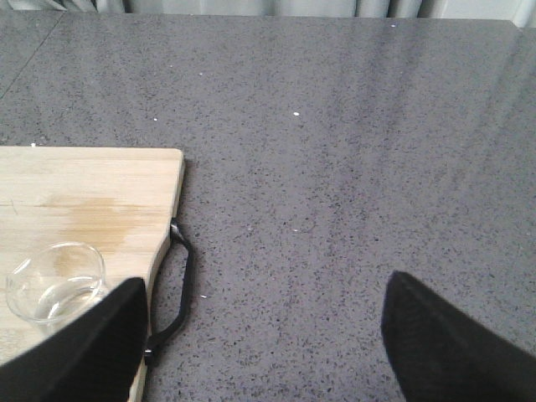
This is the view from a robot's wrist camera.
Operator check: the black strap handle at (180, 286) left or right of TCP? It's left for the black strap handle at (180, 286).
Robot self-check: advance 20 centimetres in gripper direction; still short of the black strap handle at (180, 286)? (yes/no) No.
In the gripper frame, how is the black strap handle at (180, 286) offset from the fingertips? Shift 6.5 centimetres to the left, 10.0 centimetres down and 16.1 centimetres forward.
